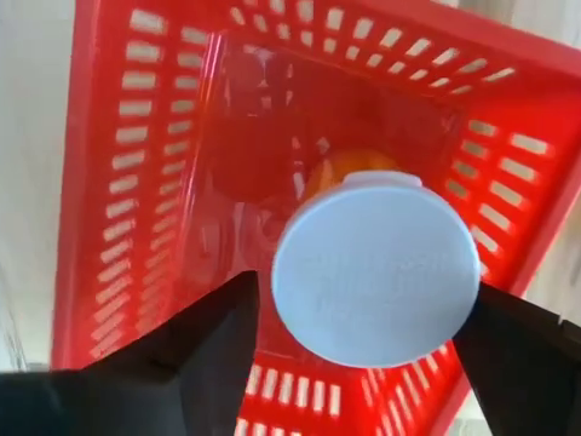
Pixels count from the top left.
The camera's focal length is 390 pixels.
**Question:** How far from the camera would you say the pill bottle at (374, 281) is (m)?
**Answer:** The camera is 0.079 metres from the pill bottle at (374, 281).

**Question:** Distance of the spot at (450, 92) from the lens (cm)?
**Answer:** Estimated at 11.9 centimetres.

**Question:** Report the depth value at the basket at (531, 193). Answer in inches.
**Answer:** Depth: 3.7 inches.

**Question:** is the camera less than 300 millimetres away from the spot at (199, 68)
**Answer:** Yes.

